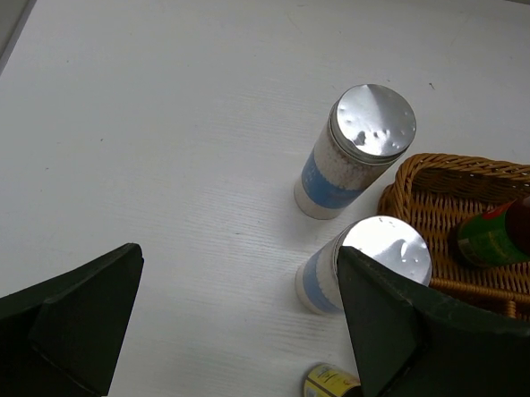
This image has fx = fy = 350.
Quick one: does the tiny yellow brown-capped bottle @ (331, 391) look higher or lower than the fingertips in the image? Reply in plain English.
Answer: The tiny yellow brown-capped bottle @ (331, 391) is lower in the image.
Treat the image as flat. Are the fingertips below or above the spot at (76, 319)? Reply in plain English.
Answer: The fingertips appear above the spot at (76, 319) in the image.
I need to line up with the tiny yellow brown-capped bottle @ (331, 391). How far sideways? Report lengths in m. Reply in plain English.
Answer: Looks like 0.064 m right.
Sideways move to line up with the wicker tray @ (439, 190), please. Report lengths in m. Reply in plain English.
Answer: About 0.204 m right, I think.
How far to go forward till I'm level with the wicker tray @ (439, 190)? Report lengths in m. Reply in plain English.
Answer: Roughly 0.174 m ahead of the tips.
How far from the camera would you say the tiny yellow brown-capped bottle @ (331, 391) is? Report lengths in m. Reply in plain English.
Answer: Depth: 0.250 m.
